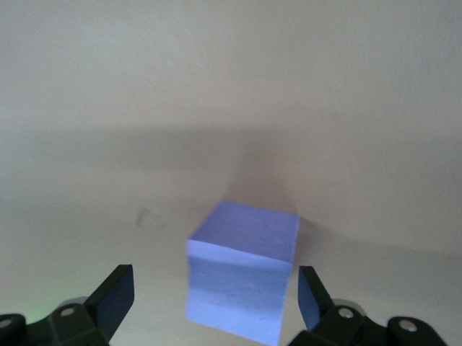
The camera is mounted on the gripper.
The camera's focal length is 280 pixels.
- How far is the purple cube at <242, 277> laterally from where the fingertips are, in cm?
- Right by 1.5 centimetres
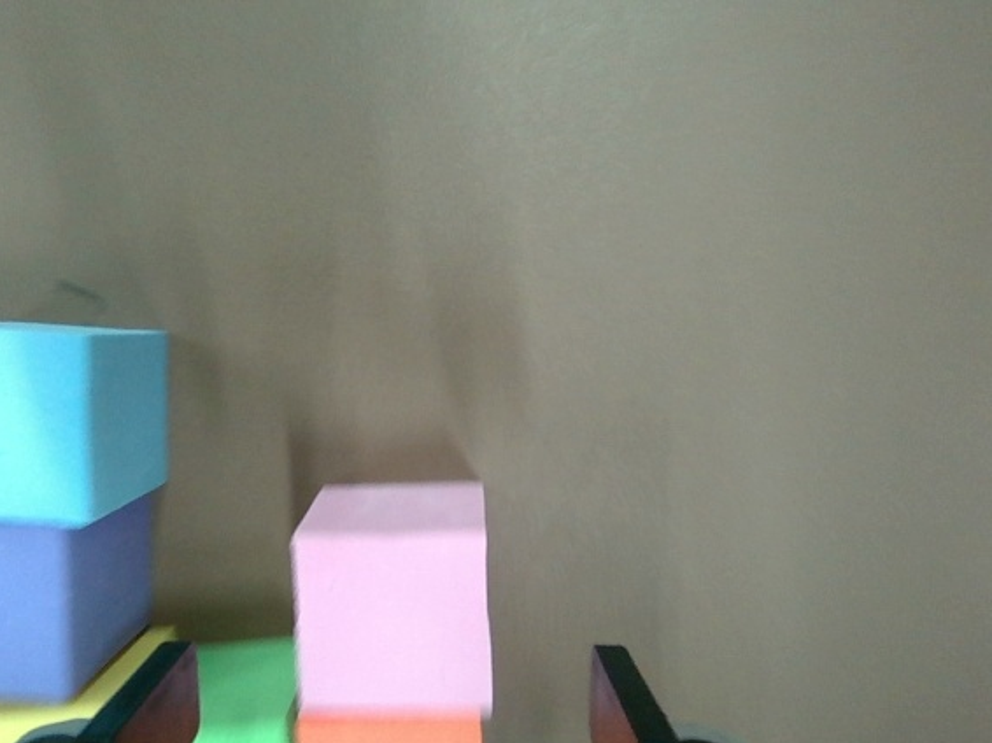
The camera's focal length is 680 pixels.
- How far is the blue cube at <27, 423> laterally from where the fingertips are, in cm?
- Left by 10.9 centimetres
